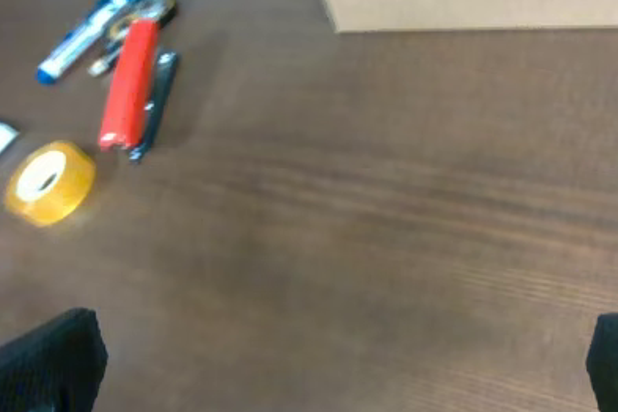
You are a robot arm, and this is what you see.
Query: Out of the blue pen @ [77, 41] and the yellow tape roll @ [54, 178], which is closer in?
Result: yellow tape roll
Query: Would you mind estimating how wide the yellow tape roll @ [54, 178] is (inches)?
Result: 2.2
